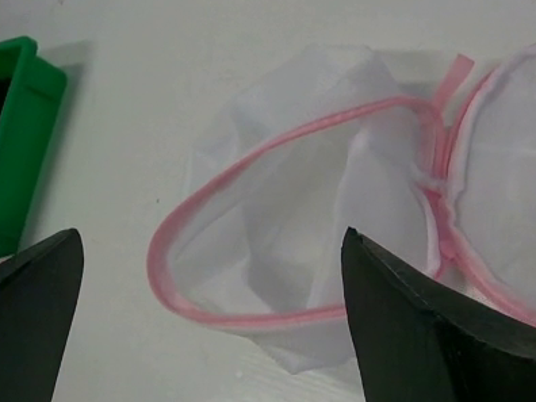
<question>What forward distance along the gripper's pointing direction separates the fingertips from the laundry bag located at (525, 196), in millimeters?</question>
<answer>roughly 87 millimeters</answer>
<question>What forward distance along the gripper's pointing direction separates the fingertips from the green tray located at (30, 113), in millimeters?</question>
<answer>roughly 309 millimeters</answer>
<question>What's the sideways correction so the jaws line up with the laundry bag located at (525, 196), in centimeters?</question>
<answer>15.7 centimeters to the right</answer>
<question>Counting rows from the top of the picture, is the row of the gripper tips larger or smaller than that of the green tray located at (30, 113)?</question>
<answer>larger</answer>
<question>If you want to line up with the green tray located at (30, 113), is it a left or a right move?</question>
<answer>left</answer>
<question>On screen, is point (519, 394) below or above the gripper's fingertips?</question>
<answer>below</answer>
